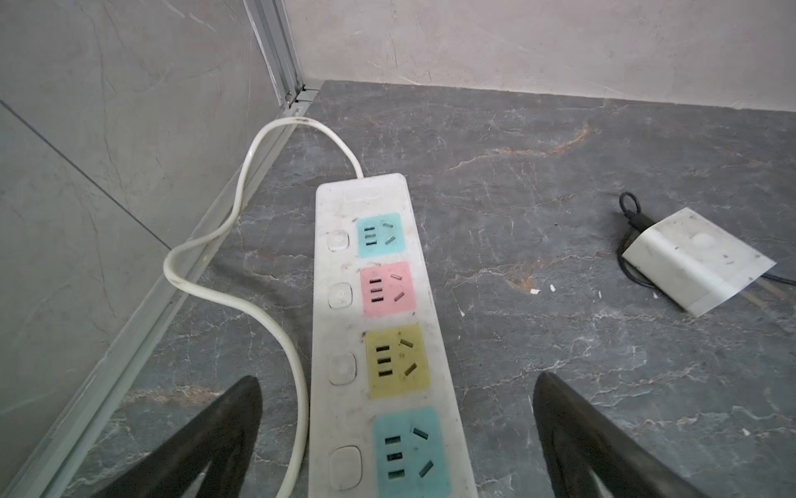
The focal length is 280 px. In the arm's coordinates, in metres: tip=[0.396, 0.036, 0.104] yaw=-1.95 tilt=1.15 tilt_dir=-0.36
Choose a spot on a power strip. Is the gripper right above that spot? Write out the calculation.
Power strip: pixel (388, 447)
Going straight down, the gripper lands at: (401, 426)
Gap right in the image ≈ -0.007 m
Gap up in the image ≈ -0.008 m
Image right, in the arm's axes = (cos(yaw), sin(yaw)) = (cos(-1.95), sin(-1.95)) = (-0.370, -0.929)
Image up, in the arm's axes = (-sin(yaw), cos(yaw)) = (0.929, -0.370)
Move = gap right × image right + gap up × image up = -0.007 × (-0.370, -0.929) + (-0.008) × (0.929, -0.370) = (-0.005, 0.009) m
New position = tip + move = (0.396, 0.036) + (-0.005, 0.009) = (0.391, 0.045) m
Distance to move = √((-0.005)² + 0.009²) = 0.010 m
Lined up (within 0.02 m)? 0.010 < 0.02, so yes
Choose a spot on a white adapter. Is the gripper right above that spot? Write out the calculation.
White adapter: pixel (700, 265)
Going straight down, the gripper lands at: (401, 426)
Gap right in the image ≈ 0.199 m
Gap up in the image ≈ 0.078 m
Image right, in the arm's axes = (cos(yaw), sin(yaw)) = (cos(-1.95), sin(-1.95)) = (-0.370, -0.929)
Image up, in the arm's axes = (-sin(yaw), cos(yaw)) = (0.929, -0.370)
Move = gap right × image right + gap up × image up = 0.199 × (-0.370, -0.929) + 0.078 × (0.929, -0.370) = (-0.001, -0.214) m
New position = tip + move = (0.396, 0.036) + (-0.001, -0.214) = (0.395, -0.178) m
Distance to move = √((-0.001)² + (-0.214)²) = 0.214 m
Lined up (within 0.02 m)? 0.214 ≥ 0.02, so no
